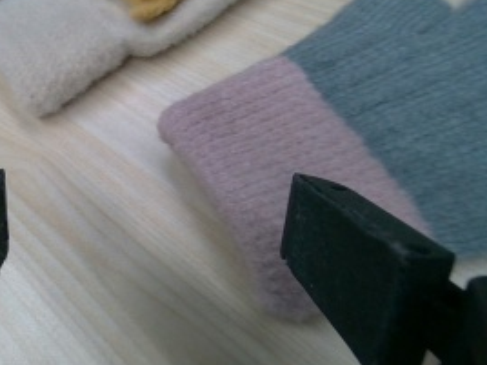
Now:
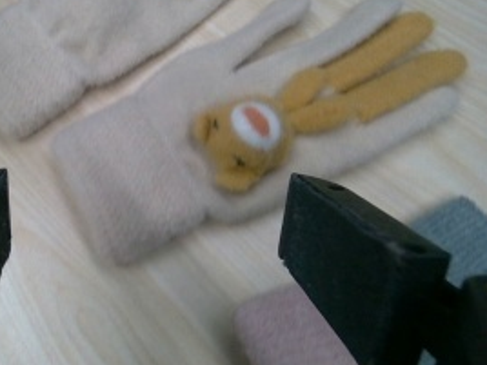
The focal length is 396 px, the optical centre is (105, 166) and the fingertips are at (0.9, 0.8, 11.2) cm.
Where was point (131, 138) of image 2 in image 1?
[45, 1]
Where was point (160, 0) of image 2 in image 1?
out of view
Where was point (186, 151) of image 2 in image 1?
[101, 1]
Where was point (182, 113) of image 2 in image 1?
out of view
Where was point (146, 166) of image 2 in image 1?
[60, 17]
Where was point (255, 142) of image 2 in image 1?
out of view
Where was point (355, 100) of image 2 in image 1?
out of view
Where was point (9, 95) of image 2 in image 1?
out of view
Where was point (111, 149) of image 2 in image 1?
[25, 13]
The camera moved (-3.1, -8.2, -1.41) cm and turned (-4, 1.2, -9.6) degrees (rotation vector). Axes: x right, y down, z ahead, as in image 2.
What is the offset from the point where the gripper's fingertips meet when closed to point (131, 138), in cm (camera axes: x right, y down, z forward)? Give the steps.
In image 1: (45, 1)
Lens distortion: small
Corrected for the turn = (45, 1) rotated by (4, -1.2, 9.6) degrees = (66, -42)
Parallax in y = -42 - 138 = -180 px
Pixels from centre = -42 - 166 = -208 px
Depth = (focal length * move down - pixels from centre * move ahead) / parallax = (396 * (-8.2) - (-208) * (-1.41)) / (-180) = (-3247.2 - 293.28) / (-180) = -3540.48 / (-180) = 19.7 cm
Right of the camera = (x - centre x) * depth / focal length = (131 - 105) * 19.7 / 396 = 1.3 cm
Down from the camera = (y - centre y) * depth / focal length = (138 - 166) * 19.7 / 396 = -1.4 cm
From the fingertips = (right, down, depth) - fingertips = (1.3, -1.4, 19.7) - (0.9, 0.8, 11.2) = (0.4, -2.2, 8.5) cm
Between the fingers? no
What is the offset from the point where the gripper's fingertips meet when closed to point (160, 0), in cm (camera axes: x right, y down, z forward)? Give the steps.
In image 1: out of view, so can't triangulate
Depth ≈ 23.3 cm
Right of the camera = (x - centre x) * depth / focal length = (160 - 105) * 23.3 / 396 = 3.2 cm
Down from the camera = (y - centre y) * depth / focal length = (0 - 166) * 23.3 / 396 = -9.8 cm
From the fingertips = (right, down, depth) - fingertips = (3.2, -9.8, 23.3) - (0.9, 0.8, 11.2) = (2.3, -10.6, 12.1) cm
Between the fingers? no
